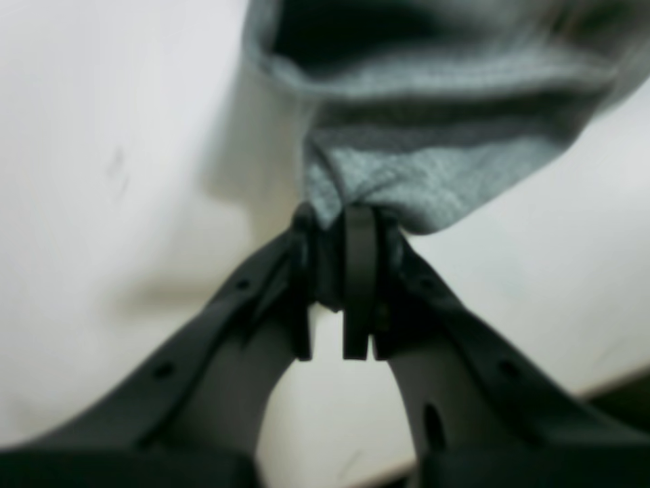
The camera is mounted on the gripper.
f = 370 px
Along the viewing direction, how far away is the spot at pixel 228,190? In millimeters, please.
180
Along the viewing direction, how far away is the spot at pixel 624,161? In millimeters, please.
143
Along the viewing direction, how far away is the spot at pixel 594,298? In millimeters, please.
139
